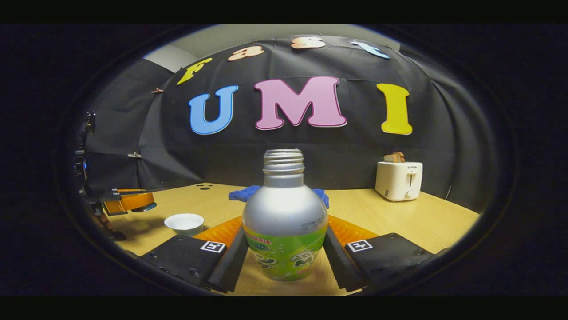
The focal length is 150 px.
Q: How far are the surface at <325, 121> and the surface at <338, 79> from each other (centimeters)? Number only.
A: 23.3
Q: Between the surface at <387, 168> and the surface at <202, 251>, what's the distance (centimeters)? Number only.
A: 54.4
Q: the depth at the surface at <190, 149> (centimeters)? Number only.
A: 62.6
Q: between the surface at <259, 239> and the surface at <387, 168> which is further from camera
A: surface at <387, 168>
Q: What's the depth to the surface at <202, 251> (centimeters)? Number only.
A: 6.1
